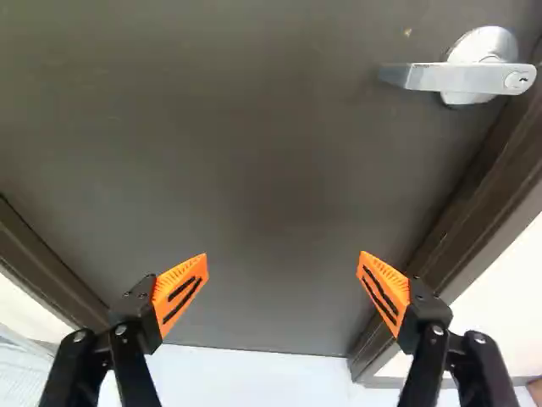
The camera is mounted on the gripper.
pixel (63,376) depth from viewpoint (inches) = 3.2
point-to-point distance pixel (200,329)–pixel (496,251) (inches) = 33.9
estimated depth of pixel (200,329) (inches) = 29.7
pixel (237,236) depth (from camera) (inches) = 17.2
pixel (496,251) camera range (inches) = 11.8
pixel (341,99)-to-pixel (347,199) depth gap (inches) = 3.7
distance from camera to pixel (434,123) (inches) = 10.9
